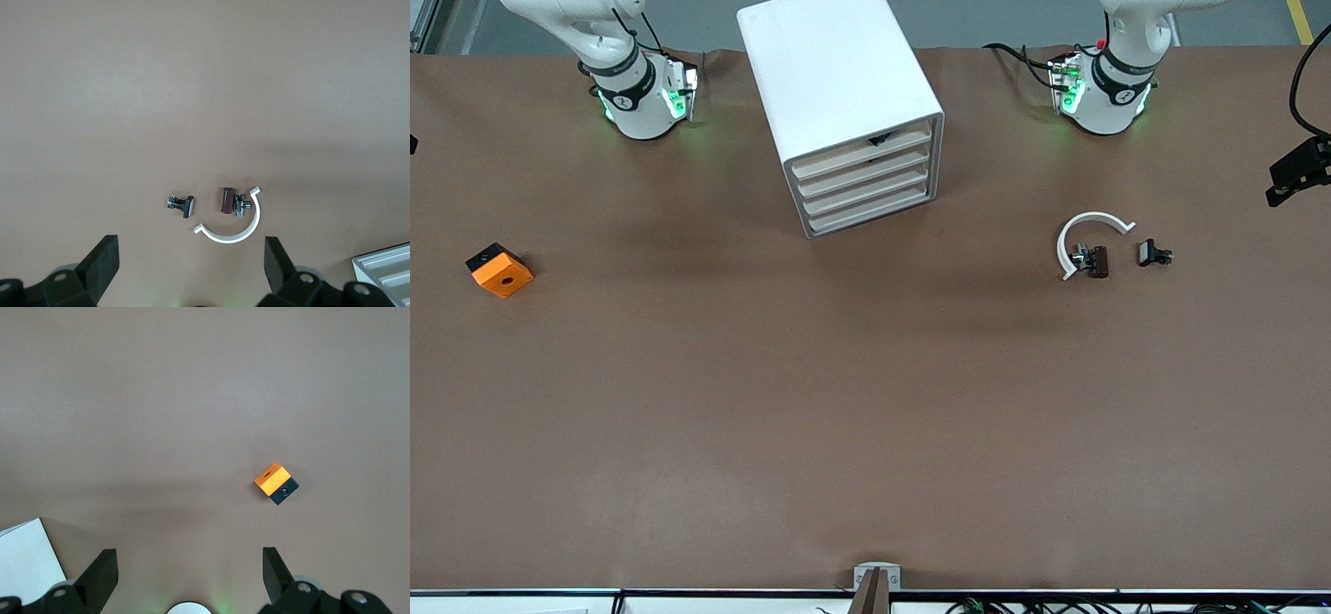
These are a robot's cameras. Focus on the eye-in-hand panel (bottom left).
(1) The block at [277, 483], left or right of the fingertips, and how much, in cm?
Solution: Right by 18.0cm.
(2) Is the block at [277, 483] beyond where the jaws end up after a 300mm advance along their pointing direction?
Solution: Yep.
